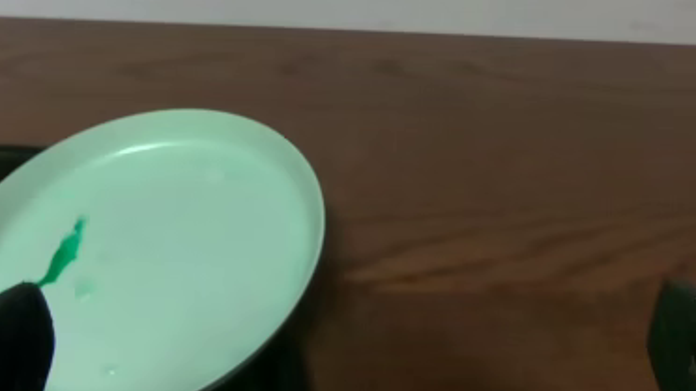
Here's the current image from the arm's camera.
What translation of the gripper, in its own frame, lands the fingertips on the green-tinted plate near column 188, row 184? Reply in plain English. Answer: In the end effector's own frame, reaching the green-tinted plate near column 188, row 184 takes a move of 8.6 centimetres to the left, 10.6 centimetres down and 22.1 centimetres forward.
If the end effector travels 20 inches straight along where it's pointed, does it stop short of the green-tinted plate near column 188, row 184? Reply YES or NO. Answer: NO
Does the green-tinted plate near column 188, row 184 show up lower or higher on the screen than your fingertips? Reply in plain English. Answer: The green-tinted plate near column 188, row 184 is higher in the photo.
